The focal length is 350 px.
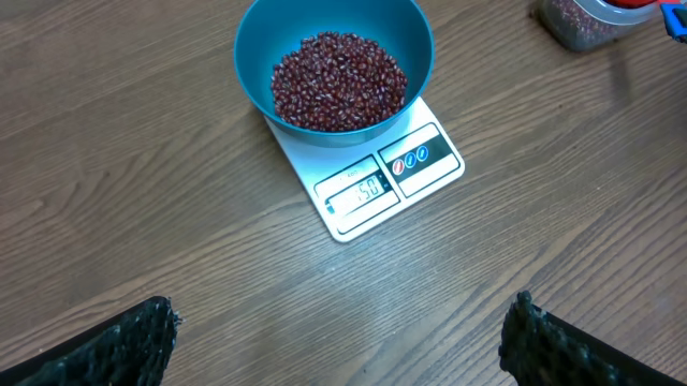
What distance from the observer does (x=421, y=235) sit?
346mm

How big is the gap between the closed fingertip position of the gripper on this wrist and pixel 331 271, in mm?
243

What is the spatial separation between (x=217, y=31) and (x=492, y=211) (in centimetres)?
38.0

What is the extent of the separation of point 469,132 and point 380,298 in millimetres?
202

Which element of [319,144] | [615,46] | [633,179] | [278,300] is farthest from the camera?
[615,46]

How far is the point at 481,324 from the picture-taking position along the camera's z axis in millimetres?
321

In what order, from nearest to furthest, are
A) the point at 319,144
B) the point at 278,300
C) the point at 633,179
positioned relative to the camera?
the point at 319,144, the point at 278,300, the point at 633,179

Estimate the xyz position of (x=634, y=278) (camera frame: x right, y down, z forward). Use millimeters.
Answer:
(280, 82, 334)

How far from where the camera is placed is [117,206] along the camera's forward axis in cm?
35.4

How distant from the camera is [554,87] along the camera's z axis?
0.398 metres

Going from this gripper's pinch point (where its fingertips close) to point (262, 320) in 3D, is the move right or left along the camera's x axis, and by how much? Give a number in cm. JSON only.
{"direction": "left", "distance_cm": 7.5}

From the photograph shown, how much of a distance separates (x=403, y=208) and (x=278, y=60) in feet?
0.634

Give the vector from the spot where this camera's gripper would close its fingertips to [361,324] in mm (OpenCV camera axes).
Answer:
(16, 86, 225)

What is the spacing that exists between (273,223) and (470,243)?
7.74 inches

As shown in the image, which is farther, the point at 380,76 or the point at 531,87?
the point at 531,87

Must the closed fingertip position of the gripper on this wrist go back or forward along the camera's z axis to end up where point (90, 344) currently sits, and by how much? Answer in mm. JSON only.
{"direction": "back", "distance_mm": 29}

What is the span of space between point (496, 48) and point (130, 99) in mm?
431

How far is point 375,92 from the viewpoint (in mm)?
334

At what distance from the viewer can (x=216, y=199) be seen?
35.7 cm

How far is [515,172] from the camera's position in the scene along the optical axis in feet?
1.202

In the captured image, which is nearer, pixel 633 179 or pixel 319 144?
pixel 319 144

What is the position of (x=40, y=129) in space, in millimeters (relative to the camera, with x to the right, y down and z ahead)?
(-337, -72, 382)

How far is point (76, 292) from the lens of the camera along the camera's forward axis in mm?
329

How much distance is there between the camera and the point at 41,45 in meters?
0.417

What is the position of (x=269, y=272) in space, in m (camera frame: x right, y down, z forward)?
(-0.072, 0.076, 0.334)

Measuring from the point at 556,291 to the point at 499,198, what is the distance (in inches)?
3.99
